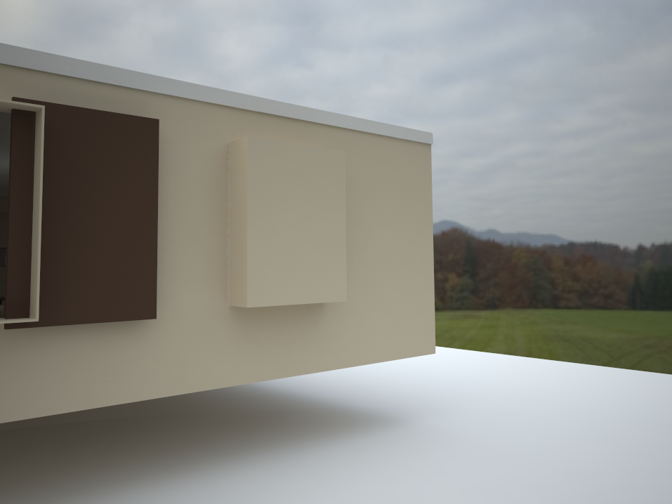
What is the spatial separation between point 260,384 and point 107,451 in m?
3.29

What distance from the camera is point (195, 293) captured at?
4.91 metres

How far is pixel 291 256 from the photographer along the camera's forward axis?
5.19 metres

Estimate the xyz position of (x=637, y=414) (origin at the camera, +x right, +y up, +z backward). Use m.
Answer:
(3.34, -1.80, -7.01)

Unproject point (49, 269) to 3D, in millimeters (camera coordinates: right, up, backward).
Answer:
(-1867, -115, -4071)

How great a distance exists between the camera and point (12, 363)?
159 inches

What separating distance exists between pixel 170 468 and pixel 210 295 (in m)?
1.56

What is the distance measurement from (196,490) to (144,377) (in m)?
0.97

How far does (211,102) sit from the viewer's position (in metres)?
5.00

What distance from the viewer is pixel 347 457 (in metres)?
5.60

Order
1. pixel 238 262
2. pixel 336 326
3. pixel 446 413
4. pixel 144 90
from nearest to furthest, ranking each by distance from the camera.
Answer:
pixel 144 90 → pixel 238 262 → pixel 336 326 → pixel 446 413

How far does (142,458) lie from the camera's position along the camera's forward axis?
5.61 m

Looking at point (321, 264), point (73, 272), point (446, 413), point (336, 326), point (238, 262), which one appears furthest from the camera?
point (446, 413)

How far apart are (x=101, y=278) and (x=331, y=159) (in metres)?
2.22

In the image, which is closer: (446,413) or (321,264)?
(321,264)

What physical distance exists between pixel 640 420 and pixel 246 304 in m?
4.59

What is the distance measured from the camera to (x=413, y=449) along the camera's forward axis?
19.0 feet

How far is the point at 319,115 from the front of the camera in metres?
5.76

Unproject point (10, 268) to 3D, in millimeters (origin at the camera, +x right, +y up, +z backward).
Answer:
(-2043, -102, -3916)

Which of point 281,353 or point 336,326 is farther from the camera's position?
point 336,326

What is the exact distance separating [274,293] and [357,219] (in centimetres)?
140

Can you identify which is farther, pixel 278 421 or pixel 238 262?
pixel 278 421

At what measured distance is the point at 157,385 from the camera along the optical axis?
4695 mm
